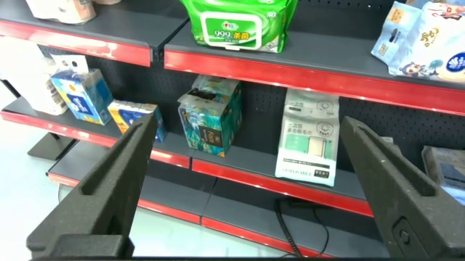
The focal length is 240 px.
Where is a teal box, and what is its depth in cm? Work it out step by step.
Position in the image: (83, 89)
Edges: (72, 71), (107, 122)
Apparent size = √((107 − 72)² + (122 − 71)²) = 62 px
True size ≈ 19.5 cm
Distance from the camera = focal length × true size ÷ apparent size = 240 × 19.5 ÷ 62 = 75.5 cm
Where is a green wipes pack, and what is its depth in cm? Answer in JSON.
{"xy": [236, 25], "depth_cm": 42.8}
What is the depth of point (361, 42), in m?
0.495
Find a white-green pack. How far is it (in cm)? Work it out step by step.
Position in the image: (307, 151)
Edges: (281, 133), (338, 141)
Apparent size = √((338 − 281)² + (141 − 133)²) = 58 px
True size ≈ 16.7 cm
Distance from the camera = focal length × true size ÷ apparent size = 240 × 16.7 ÷ 58 = 69.1 cm
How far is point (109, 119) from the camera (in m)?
0.862
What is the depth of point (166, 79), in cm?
84.3
